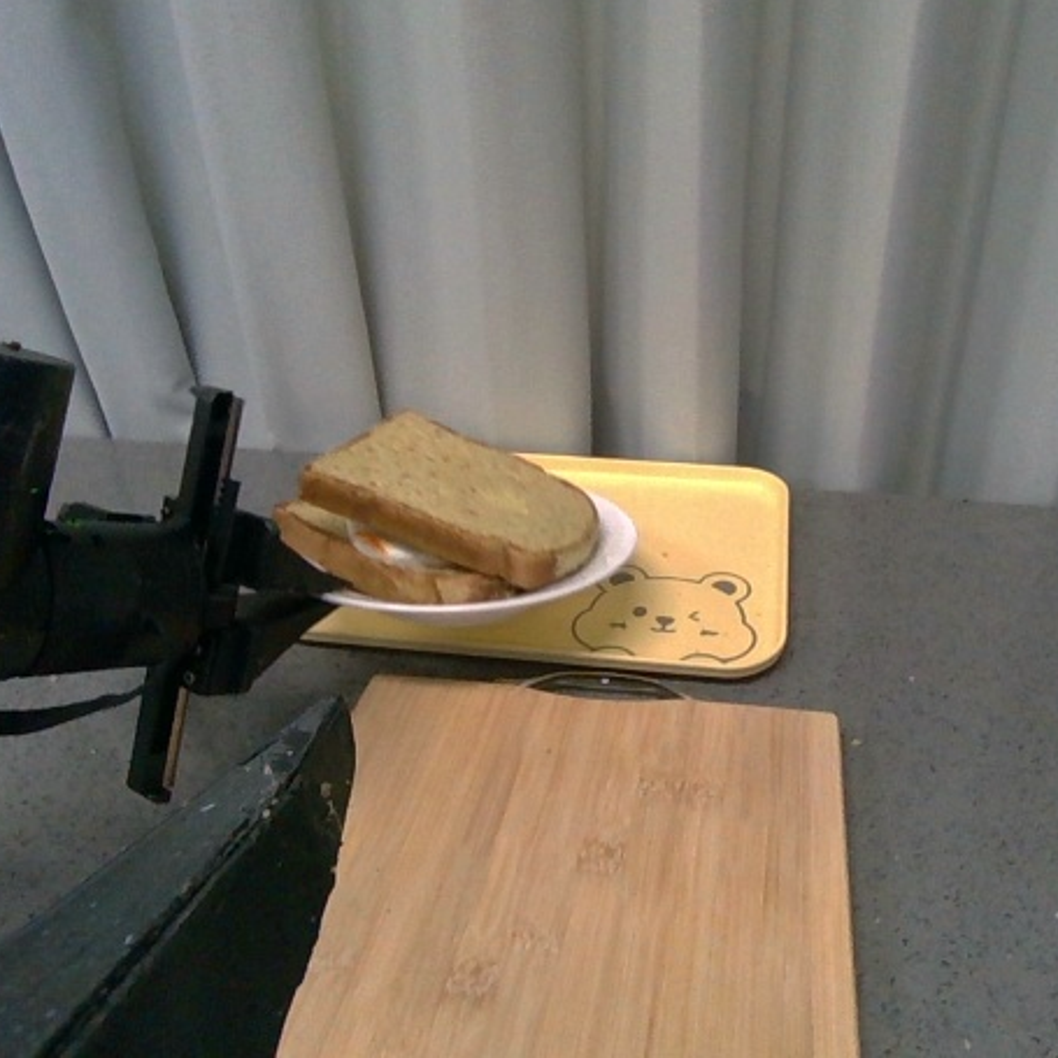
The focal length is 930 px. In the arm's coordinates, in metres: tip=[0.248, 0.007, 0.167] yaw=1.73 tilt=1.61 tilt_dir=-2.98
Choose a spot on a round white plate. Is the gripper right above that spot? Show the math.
Round white plate: at (619, 533)
Going straight down, the gripper lands: below the picture
Gap right in the picture ≈ -0.028 m
Gap up in the picture ≈ 0.395 m
Picture right, in the arm's axes = (cos(yaw), sin(yaw)) = (cos(1.73), sin(1.73)) = (-0.159, 0.987)
Picture up, in the arm's axes = (-sin(yaw), cos(yaw)) = (-0.987, -0.159)
Move = gap right · picture right + gap up · picture up = -0.028 · (-0.159, 0.987) + 0.395 · (-0.987, -0.159) = (-0.385, -0.090) m
Target = tip + move = (0.248, 0.007) + (-0.385, -0.090) = (-0.137, -0.083) m
Length of the move = √((-0.385)² + (-0.090)²) = 0.395 m
Lined up (within 0.02 m)? 0.395 ≥ 0.02, so no
